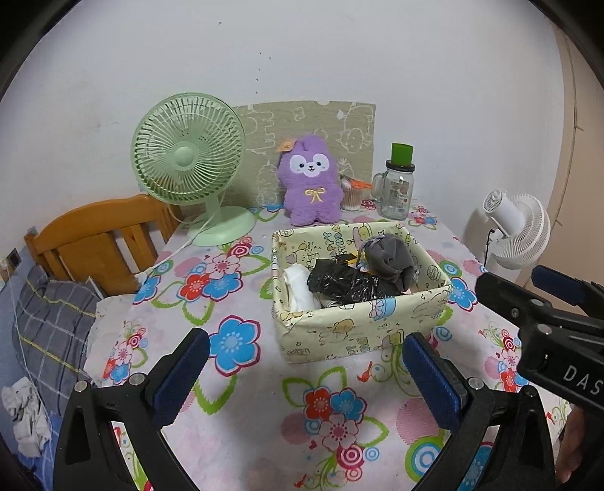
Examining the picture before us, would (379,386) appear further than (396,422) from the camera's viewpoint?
Yes

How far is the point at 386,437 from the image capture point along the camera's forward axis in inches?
7.17

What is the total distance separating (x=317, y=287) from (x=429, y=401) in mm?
193

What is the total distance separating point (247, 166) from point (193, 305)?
0.393m

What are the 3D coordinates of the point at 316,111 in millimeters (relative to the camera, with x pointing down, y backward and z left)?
(-381, -491, -31)

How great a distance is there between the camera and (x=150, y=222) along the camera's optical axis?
1.970 ft

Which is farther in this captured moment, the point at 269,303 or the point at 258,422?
the point at 269,303

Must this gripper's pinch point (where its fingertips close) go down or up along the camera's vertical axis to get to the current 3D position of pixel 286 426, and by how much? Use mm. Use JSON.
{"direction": "down", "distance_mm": 137}

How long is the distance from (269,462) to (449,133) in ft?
2.800

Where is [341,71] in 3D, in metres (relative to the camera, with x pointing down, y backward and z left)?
(-0.478, -0.425, -0.093)

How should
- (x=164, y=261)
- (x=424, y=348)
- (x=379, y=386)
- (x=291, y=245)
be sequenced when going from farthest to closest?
(x=164, y=261) > (x=291, y=245) > (x=379, y=386) > (x=424, y=348)

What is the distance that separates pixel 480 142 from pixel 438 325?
2.278 feet

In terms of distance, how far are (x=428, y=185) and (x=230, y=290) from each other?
2.139 ft

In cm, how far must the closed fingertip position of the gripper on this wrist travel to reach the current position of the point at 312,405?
15.1

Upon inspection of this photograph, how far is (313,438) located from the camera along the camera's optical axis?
19.0 centimetres

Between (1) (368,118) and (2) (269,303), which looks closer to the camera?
(2) (269,303)

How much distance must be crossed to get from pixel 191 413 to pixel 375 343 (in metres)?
0.233

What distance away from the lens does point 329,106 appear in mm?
484

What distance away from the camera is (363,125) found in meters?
0.519

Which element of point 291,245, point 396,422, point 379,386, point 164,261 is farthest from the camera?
point 164,261

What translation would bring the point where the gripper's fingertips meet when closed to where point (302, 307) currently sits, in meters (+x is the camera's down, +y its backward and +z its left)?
(0.011, -0.114, 0.001)

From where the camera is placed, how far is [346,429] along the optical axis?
196mm

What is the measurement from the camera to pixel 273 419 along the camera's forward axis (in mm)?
208

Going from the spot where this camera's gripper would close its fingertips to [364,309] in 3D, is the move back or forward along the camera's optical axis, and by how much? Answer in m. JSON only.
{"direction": "forward", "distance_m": 0.076}

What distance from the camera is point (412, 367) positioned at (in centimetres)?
9.4

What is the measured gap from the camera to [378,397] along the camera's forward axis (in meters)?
0.222

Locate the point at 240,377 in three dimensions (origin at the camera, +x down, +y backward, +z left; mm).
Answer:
(137, -250, 77)
